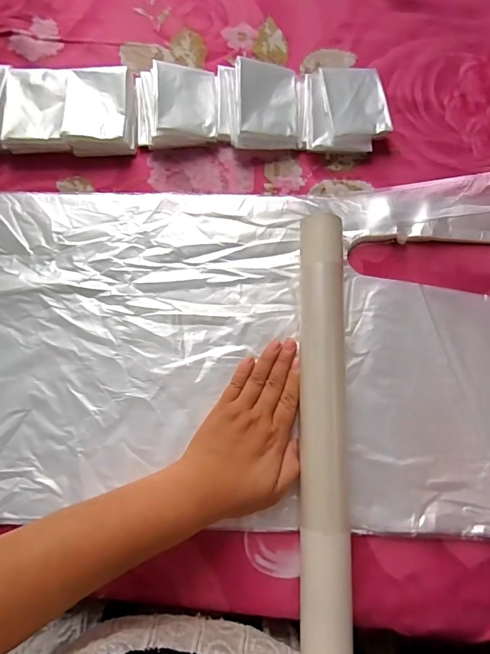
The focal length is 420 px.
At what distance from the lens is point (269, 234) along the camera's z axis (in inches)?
16.31

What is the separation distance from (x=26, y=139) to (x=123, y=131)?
0.097 m

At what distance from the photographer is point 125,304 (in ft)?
1.309

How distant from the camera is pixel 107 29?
0.478 metres

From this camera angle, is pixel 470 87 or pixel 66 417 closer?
pixel 66 417

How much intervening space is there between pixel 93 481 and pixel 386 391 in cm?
27.4

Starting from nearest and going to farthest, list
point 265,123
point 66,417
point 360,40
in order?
point 66,417 < point 265,123 < point 360,40

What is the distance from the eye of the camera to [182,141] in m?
0.430

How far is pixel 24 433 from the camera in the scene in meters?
0.376

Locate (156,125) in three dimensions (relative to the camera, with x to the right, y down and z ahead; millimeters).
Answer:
(-88, -201, 415)

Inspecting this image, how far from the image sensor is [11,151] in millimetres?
435

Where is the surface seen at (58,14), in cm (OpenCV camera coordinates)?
(-21.7, -36.2, 47.8)

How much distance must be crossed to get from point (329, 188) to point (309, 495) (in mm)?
296

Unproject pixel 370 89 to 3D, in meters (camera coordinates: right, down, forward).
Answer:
(0.131, -0.248, 0.434)

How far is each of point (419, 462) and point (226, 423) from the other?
171 mm

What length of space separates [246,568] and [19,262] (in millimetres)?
353

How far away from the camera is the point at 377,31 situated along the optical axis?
0.469m

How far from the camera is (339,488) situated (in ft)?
1.098

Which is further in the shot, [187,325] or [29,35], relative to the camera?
[29,35]

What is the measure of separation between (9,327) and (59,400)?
88 mm

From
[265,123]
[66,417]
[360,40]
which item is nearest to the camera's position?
[66,417]

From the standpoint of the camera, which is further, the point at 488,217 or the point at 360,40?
the point at 360,40

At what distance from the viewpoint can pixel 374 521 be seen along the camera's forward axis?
1.151 feet
